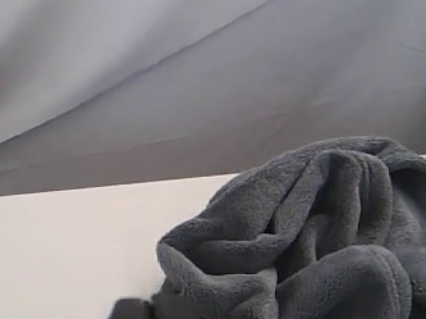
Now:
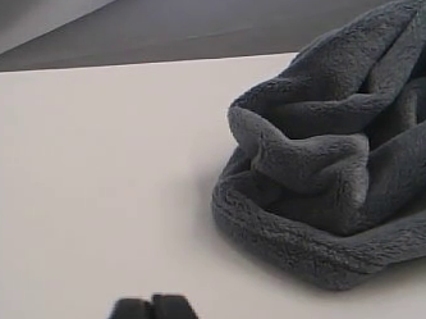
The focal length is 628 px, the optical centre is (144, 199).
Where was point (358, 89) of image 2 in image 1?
[265, 228]
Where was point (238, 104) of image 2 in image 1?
[164, 241]
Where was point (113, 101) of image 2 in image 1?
[55, 230]
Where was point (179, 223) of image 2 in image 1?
out of view
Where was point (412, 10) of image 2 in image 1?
[306, 159]
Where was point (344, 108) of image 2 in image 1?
[253, 248]
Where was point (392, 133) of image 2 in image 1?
[296, 267]
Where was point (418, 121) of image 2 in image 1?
[317, 256]
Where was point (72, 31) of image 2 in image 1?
[18, 144]
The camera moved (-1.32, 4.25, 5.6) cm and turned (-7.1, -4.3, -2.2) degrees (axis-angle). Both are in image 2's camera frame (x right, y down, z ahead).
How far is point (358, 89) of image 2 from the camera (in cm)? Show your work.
Match in image 1: (265, 228)
Lens distortion: small
Without the rotation = (265, 228) rotated by (7.1, 4.3, 2.2) degrees = (315, 156)
Parallax in y = 156 - 89 = 67 px
Pixels from centre = 156 - 199 = -43 px
Depth = (focal length * move down - pixels from centre * move ahead) / parallax = (628 * 4.25 - (-43) * 5.6) / 67 = (2669 - (-240.8)) / 67 = 2909.8 / 67 = 43.4 cm
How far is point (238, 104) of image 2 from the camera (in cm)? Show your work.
Match in image 1: (164, 241)
Lens distortion: small
Without the rotation = (164, 241) rotated by (7.1, 4.3, 2.2) degrees = (211, 165)
Parallax in y = 165 - 104 = 61 px
Pixels from centre = 165 - 199 = -34 px
Depth = (focal length * move down - pixels from centre * move ahead) / parallax = (628 * 4.25 - (-34) * 5.6) / 61 = (2669 - (-190.4)) / 61 = 2859.4 / 61 = 46.9 cm
